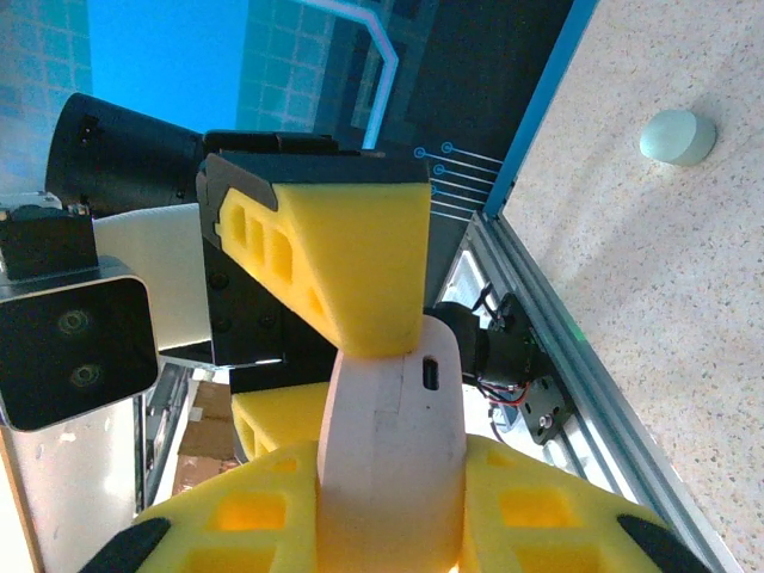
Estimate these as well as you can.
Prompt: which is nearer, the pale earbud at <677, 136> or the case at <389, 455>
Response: the case

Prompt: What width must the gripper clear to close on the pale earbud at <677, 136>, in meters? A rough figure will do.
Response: ~0.06m

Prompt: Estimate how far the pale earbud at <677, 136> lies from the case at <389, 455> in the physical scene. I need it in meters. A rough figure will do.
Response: ~0.40m

